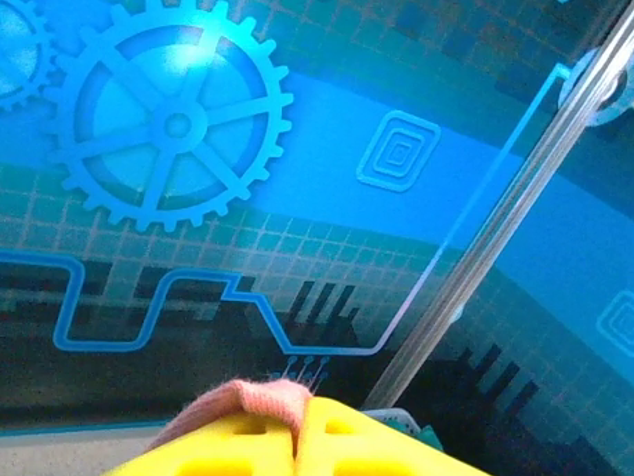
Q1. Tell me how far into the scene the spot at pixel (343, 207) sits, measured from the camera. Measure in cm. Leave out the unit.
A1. 79.3

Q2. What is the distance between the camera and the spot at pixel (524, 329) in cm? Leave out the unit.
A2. 91.2

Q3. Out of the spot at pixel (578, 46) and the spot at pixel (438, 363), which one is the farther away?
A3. spot at pixel (438, 363)

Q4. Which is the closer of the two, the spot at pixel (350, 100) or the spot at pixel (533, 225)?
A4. spot at pixel (350, 100)

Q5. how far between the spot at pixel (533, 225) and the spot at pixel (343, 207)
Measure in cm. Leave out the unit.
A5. 35.0

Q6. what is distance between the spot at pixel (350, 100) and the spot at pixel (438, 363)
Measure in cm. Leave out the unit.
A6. 57.6

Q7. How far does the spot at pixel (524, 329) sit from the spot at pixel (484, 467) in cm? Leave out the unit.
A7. 25.0

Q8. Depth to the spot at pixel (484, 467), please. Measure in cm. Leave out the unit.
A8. 93.8

